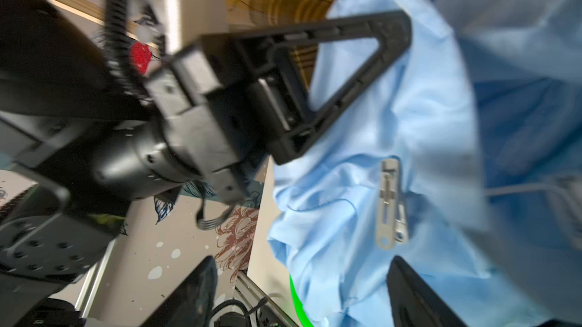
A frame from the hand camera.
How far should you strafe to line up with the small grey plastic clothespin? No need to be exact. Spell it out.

Two inches right.

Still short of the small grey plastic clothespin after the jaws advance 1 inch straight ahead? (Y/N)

Y.

